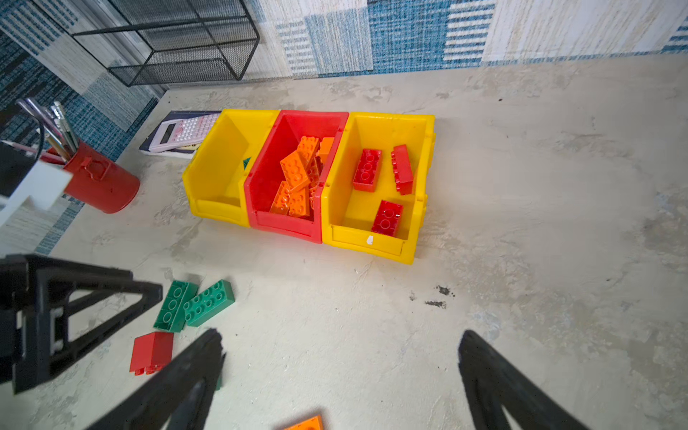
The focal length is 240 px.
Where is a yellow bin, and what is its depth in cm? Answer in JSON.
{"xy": [373, 130], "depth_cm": 35.9}
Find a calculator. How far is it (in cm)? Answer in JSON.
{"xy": [177, 133], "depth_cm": 52.8}
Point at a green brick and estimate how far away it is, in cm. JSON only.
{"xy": [182, 291], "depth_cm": 35.9}
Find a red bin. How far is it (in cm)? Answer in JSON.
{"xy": [104, 185], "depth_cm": 46.1}
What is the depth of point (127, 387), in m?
0.332
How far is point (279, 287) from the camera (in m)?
0.346
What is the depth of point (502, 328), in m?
0.266
